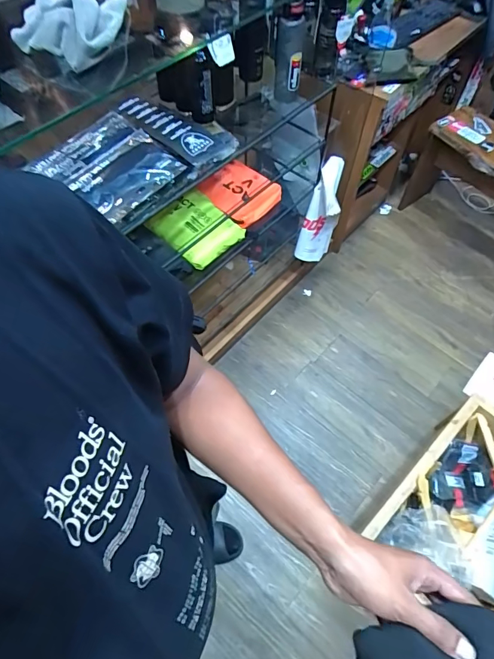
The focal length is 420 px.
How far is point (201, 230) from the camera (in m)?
1.283
